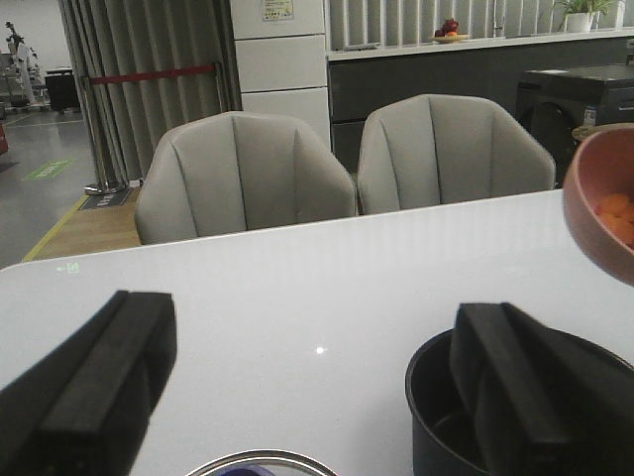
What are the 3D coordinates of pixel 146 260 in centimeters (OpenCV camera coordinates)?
(-28.3, 7.3, 80.4)

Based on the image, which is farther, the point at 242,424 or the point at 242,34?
the point at 242,34

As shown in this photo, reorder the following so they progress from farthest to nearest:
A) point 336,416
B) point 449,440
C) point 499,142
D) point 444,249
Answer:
point 499,142, point 444,249, point 336,416, point 449,440

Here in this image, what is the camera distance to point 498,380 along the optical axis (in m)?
0.088

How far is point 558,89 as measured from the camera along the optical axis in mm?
2055

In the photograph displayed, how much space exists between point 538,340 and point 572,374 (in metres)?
0.011

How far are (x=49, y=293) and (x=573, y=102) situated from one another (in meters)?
1.963

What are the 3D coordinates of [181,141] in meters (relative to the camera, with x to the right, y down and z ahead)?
(-0.308, -0.169, 1.104)

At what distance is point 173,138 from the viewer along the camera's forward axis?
3.633ft

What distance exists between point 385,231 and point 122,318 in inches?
30.58

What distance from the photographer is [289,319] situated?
612 mm

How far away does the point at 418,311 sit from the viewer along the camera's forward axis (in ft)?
1.994

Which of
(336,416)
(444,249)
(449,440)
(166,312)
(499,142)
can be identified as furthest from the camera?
(499,142)

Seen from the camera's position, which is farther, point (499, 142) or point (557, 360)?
point (499, 142)

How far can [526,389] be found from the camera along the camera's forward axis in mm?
85

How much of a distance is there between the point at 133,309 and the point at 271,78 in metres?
3.180

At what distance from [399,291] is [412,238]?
17.5 centimetres

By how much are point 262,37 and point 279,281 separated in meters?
2.641

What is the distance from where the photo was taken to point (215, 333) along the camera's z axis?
59.5cm

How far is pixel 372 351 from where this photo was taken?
539 mm

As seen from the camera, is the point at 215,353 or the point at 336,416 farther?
the point at 215,353

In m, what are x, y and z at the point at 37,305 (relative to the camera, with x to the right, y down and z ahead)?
(-0.392, 0.126, 0.685)

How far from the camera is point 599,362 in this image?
8.1cm
